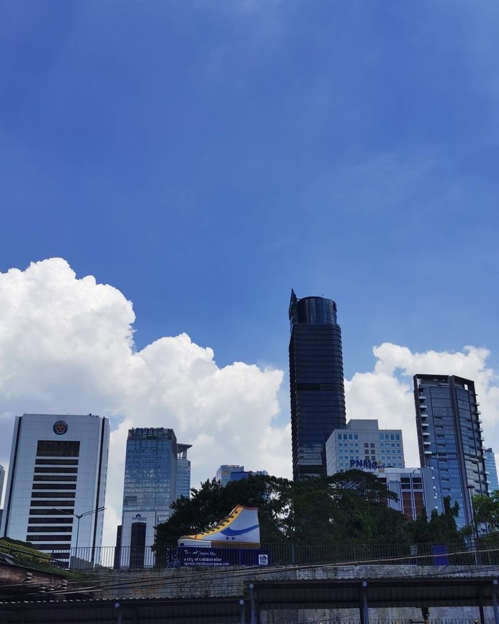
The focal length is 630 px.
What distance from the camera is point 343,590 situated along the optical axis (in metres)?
26.6

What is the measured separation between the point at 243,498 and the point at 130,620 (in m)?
47.6

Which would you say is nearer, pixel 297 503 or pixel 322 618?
pixel 322 618

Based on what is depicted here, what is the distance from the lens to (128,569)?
3634 centimetres

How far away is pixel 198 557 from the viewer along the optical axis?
123 ft

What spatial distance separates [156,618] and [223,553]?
474 inches

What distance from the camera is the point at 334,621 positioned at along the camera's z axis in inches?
1336

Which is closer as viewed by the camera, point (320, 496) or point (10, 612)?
point (10, 612)

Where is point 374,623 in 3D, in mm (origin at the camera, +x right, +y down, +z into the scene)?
(6830, 17041, 34719)

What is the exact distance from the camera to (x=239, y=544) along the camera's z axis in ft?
128

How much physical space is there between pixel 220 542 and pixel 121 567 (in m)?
6.09

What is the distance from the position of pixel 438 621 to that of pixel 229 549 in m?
12.4

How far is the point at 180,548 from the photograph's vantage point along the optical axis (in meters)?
37.6

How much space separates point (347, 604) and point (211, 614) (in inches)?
225

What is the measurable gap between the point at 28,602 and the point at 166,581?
40.3ft

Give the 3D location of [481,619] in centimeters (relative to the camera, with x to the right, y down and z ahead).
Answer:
(936, 1243, 2567)

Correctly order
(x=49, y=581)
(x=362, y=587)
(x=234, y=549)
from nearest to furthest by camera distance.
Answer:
1. (x=362, y=587)
2. (x=49, y=581)
3. (x=234, y=549)

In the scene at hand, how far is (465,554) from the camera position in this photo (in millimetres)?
40000

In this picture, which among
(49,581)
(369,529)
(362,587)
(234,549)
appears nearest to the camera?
(362,587)

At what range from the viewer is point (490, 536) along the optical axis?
167ft

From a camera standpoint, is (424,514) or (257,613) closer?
(257,613)

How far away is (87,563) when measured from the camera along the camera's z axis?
4044 centimetres

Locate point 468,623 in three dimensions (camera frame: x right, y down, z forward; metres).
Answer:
(11.96, 17.04, 34.72)
